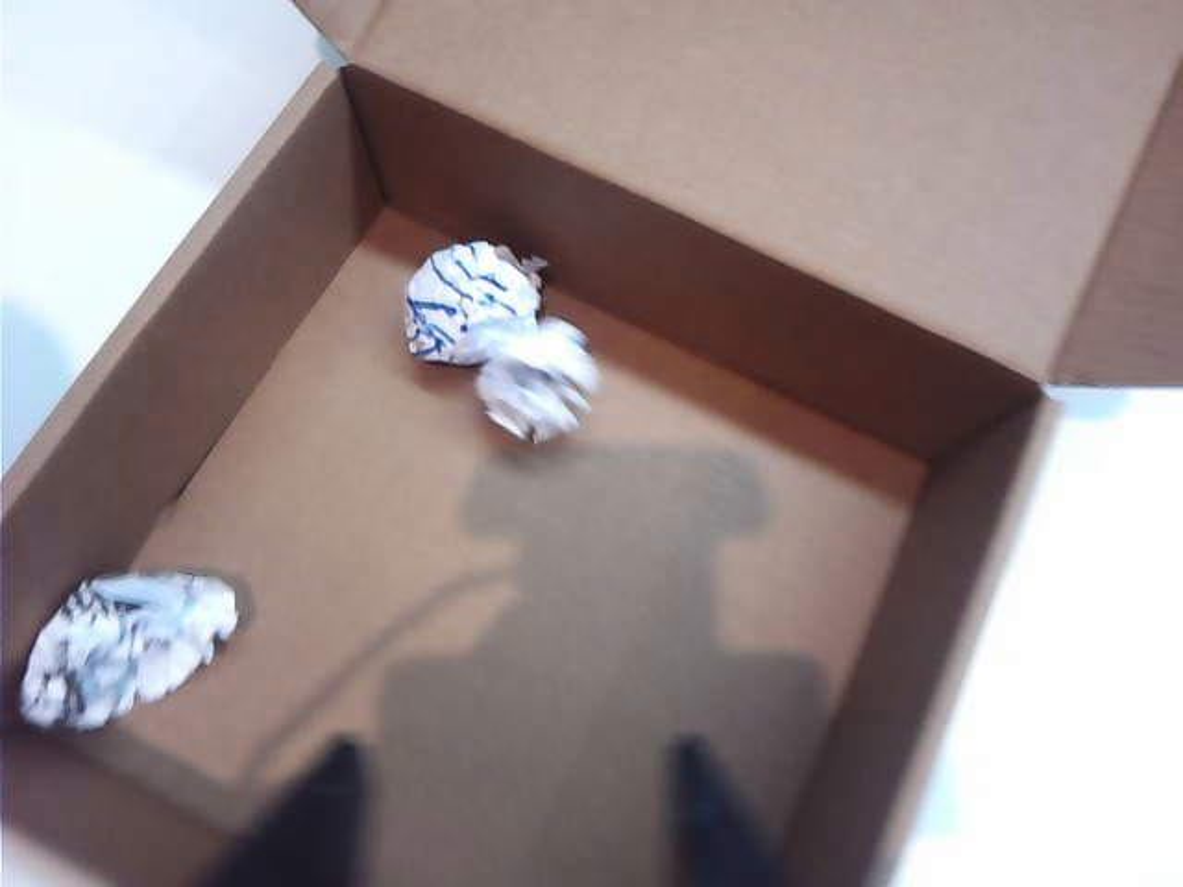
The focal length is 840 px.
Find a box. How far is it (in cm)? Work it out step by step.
Location: (832, 231)
Edges: (34, 442), (1039, 442)
Span in pixels = 1039 − 34 = 1005 px
Real span ≈ 22.8 cm
Depth = focal length × real span / span in pixels = 840 × 22.8 / 1005 = 19.1 cm
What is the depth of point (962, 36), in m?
0.220
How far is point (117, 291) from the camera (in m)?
0.260
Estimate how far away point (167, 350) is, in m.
0.205
